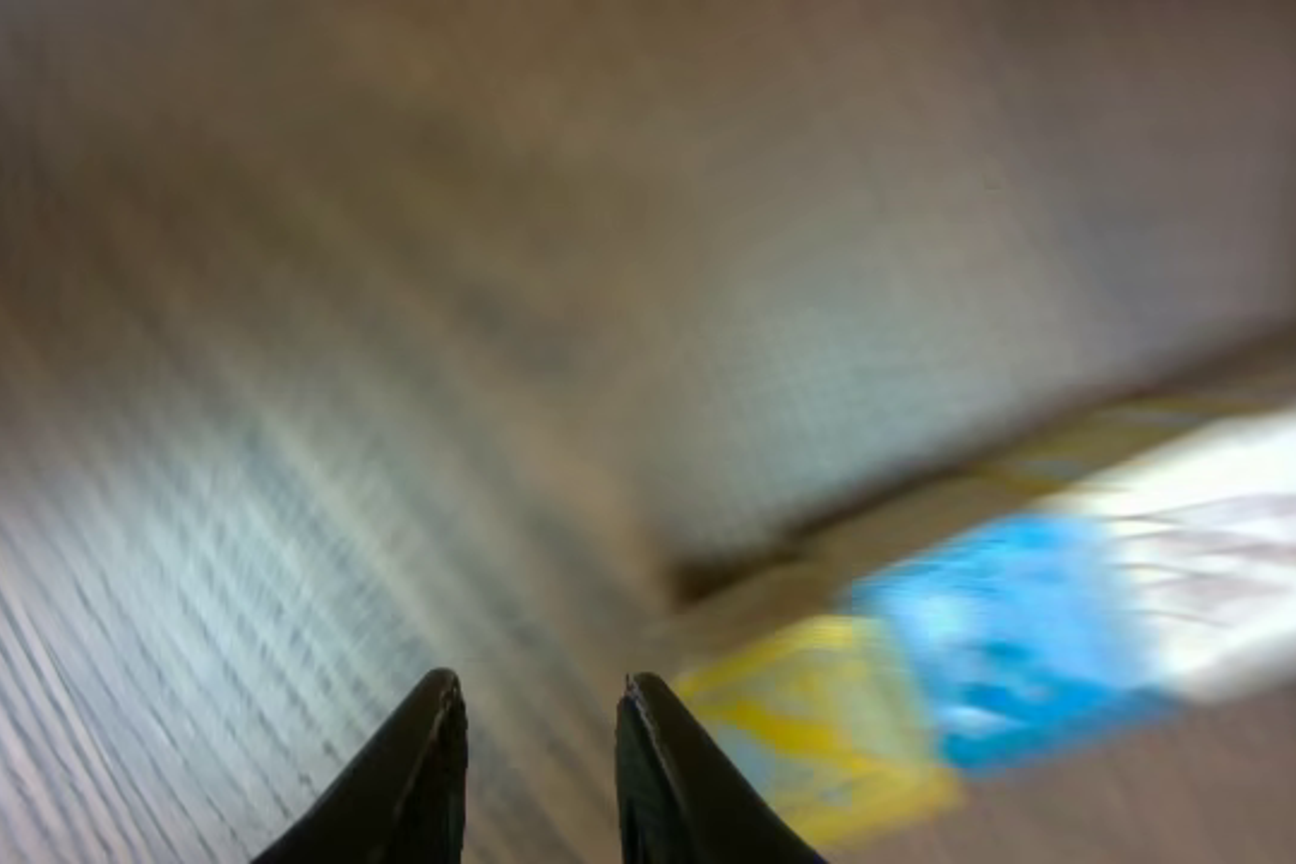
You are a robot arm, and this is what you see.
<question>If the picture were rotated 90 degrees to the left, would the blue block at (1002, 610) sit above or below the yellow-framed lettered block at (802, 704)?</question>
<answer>above</answer>
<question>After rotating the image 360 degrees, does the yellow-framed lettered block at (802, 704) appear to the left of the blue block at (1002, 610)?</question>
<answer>yes</answer>
